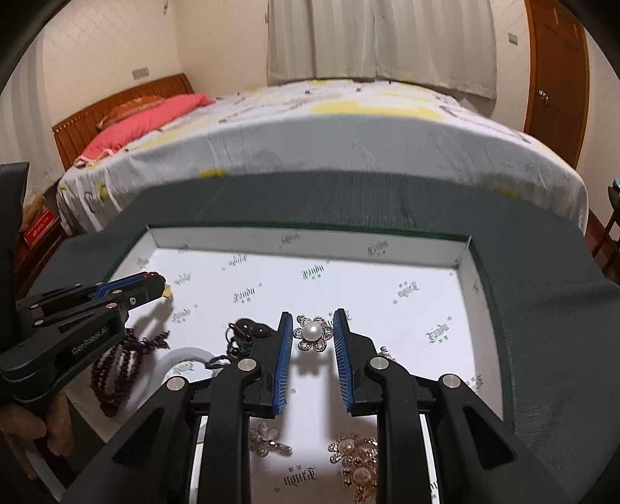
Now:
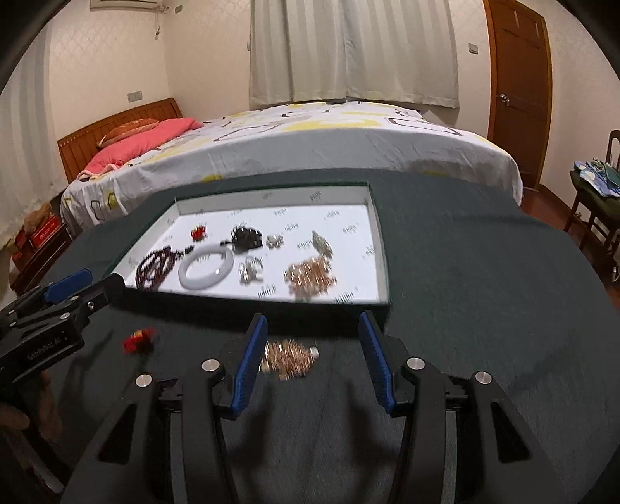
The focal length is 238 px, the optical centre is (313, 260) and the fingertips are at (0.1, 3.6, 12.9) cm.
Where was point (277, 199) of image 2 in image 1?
[307, 245]
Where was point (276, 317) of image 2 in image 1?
out of view
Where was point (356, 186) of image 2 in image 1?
[449, 241]
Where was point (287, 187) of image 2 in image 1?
[329, 230]
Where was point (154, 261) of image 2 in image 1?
[115, 355]
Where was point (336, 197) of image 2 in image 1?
[411, 254]
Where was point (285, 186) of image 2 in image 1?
[325, 228]
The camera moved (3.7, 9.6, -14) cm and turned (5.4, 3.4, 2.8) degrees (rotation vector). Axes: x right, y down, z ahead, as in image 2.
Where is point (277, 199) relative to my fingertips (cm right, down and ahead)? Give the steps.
In image 1: (307, 245)
Lens distortion: small
With the camera's turn undone = (307, 245) rotated by (-5.4, -3.4, -2.8) degrees = (293, 268)
Shift in y = 268 - 199 = 69 px
Pixels from centre = 268 - 260 = 8 px
Depth = (focal length * move down - pixels from centre * move ahead) / shift = (238 * 9.6 - 8 * (-14)) / 69 = (2284.8 - (-112)) / 69 = 2396.8 / 69 = 34.7 cm
Right of the camera ≈ -5.4 cm
Down from the camera ≈ -9.2 cm
From the fingertips = (right, down, depth) - fingertips = (-5.4, -9.2, 34.7) - (0.1, 3.6, 12.9) = (-5.5, -12.8, 21.8) cm
Between the fingers? no
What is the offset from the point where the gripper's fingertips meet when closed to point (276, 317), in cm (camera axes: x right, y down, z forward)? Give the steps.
In image 1: out of view, so can't triangulate
Estimated depth ≈ 17.7 cm
Right of the camera ≈ -2.8 cm
Down from the camera ≈ 4.4 cm
From the fingertips = (right, down, depth) - fingertips = (-2.8, 4.4, 17.7) - (0.1, 3.6, 12.9) = (-2.9, 0.8, 4.8) cm
Between the fingers? no
